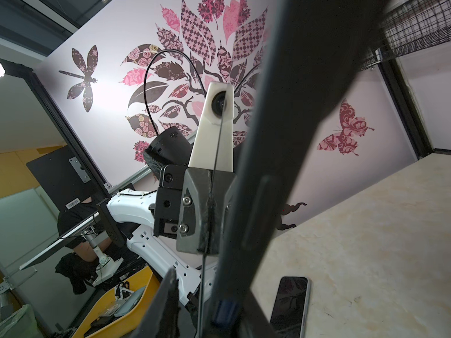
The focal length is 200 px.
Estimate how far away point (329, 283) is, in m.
0.44
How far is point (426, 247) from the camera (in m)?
0.40
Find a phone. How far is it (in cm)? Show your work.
Position in the image: (288, 321)
Edge pixels: (273, 308), (306, 313)
Size in pixels = √((306 - 273)² + (313 - 308)²) = 33 px
Real size ≈ 7.1 cm
Distance from the camera = focal length · real size / size in pixels = 200 · 7.1 / 33 = 43.0 cm
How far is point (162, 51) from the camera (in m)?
0.67
